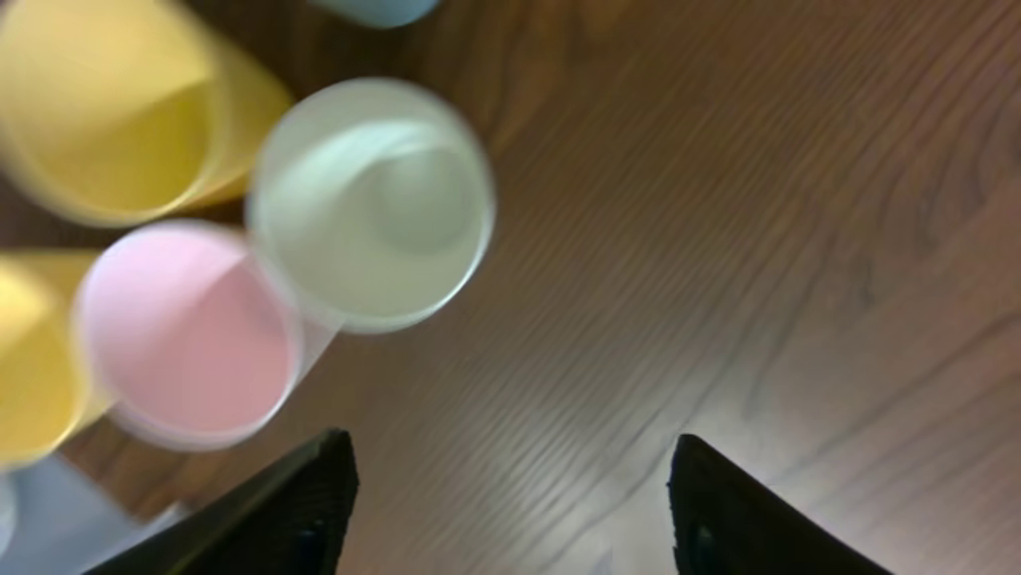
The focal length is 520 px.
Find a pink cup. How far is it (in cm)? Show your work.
Location: (189, 328)
Endpoints: (118, 241), (252, 433)
Span in the image = sqrt((252 - 118)^2 + (433 - 241)^2) = 234 px
True span ≈ 7.9 cm
Depth = focal length * true span / span in the image = 520 * 7.9 / 234 = 17.6 cm
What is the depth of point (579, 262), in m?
0.246
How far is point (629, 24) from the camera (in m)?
0.227
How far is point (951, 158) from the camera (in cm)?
23.0
